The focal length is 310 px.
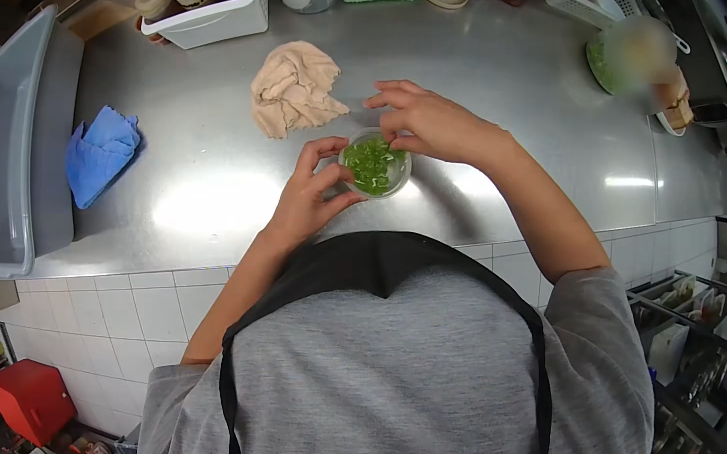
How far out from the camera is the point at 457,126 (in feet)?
0.877

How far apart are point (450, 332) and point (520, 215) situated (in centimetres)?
17.2

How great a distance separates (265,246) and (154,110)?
12.35 inches

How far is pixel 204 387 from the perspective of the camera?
0.163m

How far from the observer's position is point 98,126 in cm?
35.8

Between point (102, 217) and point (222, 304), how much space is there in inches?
12.23

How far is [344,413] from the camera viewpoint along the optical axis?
0.145 meters

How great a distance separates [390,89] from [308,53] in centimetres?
16.1

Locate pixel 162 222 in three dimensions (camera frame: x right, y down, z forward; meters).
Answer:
(-0.306, -0.012, 0.400)

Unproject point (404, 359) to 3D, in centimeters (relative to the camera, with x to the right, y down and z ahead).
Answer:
(2.6, 7.7, 16.8)

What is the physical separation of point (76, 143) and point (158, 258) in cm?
28.5

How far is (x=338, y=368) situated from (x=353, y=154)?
255 mm

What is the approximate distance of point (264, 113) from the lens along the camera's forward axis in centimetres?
38.7

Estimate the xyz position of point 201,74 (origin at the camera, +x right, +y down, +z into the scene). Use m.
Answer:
(-0.240, -0.244, 0.385)

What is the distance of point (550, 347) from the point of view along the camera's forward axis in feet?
0.524

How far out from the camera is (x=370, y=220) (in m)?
0.426

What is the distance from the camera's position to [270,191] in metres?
0.410

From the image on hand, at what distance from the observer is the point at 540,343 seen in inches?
6.52
